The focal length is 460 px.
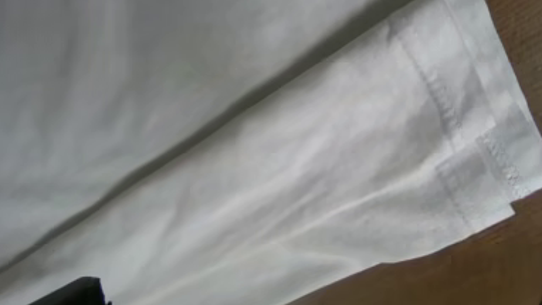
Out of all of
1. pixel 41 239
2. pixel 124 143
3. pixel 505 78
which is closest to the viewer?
pixel 505 78

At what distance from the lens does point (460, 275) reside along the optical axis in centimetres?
22.6

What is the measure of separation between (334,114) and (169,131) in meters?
0.08

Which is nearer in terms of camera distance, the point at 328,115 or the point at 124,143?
the point at 328,115

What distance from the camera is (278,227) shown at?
232 millimetres

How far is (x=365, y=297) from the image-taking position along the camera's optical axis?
0.24 m

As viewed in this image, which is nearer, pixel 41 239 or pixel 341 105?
pixel 341 105

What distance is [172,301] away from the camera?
0.903ft

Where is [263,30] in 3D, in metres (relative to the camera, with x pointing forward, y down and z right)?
(0.196, -0.052, -0.003)

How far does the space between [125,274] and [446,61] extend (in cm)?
20.9

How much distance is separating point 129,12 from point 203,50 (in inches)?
1.42

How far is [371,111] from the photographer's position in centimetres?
19.6

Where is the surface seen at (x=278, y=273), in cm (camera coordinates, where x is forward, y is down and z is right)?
(24.9, 6.4, 0.5)

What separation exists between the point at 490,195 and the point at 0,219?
26.0 centimetres

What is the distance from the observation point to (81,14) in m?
0.21

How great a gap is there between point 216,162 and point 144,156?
3.8cm

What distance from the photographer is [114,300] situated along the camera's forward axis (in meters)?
0.28

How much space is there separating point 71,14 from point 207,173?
0.09 metres

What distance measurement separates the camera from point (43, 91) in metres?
0.23

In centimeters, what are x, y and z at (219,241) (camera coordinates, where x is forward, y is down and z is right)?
(24.6, 4.6, -2.6)

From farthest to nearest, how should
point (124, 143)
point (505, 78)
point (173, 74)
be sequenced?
point (124, 143), point (173, 74), point (505, 78)

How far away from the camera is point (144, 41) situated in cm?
21.1

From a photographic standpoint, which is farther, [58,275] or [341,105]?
[58,275]
